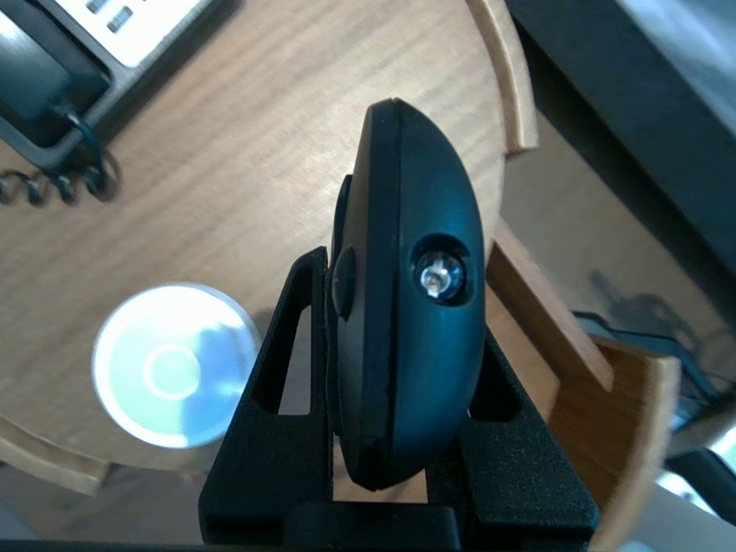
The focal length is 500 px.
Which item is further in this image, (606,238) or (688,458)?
(606,238)

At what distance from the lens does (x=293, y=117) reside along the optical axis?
0.987 feet

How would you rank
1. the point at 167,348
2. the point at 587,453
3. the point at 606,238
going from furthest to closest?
the point at 606,238
the point at 587,453
the point at 167,348

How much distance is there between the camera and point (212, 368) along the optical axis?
0.241 m

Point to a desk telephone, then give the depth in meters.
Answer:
(17, 85), 0.220 meters

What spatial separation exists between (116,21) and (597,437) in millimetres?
400

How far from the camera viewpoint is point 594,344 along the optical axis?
0.374 m

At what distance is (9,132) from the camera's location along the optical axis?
9.59 inches

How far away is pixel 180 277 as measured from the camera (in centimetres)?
29.5

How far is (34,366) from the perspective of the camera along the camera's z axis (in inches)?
11.12

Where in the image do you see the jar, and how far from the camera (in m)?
(173, 364), 0.239 m

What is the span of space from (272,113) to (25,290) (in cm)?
18.1

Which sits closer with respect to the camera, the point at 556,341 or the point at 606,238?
the point at 556,341

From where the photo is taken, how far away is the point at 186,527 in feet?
2.835

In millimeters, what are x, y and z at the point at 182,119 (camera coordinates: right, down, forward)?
(-111, -93, 291)

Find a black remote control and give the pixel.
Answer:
(411, 307)

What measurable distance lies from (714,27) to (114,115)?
0.579 metres

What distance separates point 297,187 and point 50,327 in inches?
6.68

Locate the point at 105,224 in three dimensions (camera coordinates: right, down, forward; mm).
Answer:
(-156, -31, 287)

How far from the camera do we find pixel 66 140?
0.828 feet
